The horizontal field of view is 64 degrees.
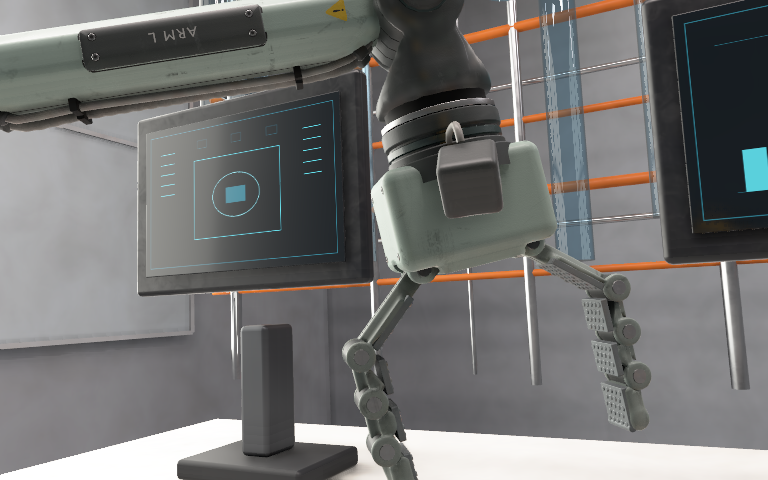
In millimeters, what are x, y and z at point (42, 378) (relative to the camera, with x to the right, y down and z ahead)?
(-1673, 679, 3008)

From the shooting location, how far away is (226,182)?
1.25 m

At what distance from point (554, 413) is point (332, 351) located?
1922 millimetres

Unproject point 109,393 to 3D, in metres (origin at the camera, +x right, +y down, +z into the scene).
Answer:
(-1.494, 0.835, 3.340)

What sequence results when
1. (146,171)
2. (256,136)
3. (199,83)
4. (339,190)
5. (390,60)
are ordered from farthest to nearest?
(146,171) > (256,136) > (339,190) > (390,60) > (199,83)

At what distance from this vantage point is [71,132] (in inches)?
126.21

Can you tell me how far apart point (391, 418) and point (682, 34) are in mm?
815

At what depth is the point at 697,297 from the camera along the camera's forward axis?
13.449 feet

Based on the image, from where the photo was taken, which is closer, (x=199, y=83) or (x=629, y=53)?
(x=199, y=83)

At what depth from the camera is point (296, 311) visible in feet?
16.30

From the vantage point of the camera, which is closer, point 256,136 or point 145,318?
point 256,136

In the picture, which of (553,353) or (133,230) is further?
(553,353)

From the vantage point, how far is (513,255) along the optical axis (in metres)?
0.31

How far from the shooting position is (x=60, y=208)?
10.211ft

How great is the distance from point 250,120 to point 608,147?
12.279 ft

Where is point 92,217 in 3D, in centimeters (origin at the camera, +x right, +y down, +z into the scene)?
(-155.5, -12.0, 327.5)

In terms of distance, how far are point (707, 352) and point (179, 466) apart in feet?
12.50

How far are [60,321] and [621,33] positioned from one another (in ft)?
13.41

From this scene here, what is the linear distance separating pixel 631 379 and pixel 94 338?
3346mm

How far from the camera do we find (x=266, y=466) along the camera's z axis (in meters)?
1.14

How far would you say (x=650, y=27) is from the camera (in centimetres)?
90.9

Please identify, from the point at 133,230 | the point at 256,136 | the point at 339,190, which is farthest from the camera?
the point at 133,230

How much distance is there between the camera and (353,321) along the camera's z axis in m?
5.26
